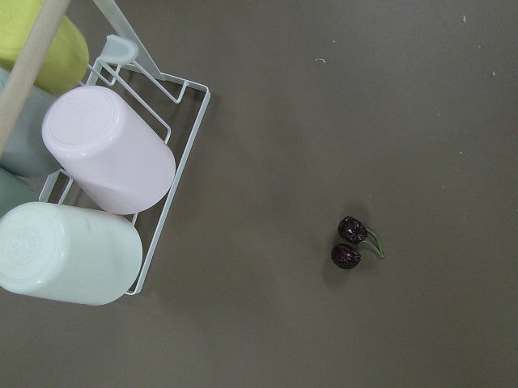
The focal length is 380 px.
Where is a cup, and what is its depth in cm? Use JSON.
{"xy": [103, 143], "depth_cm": 23.6}
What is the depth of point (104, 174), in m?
0.251
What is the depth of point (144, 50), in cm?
35.4
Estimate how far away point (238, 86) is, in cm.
41.0
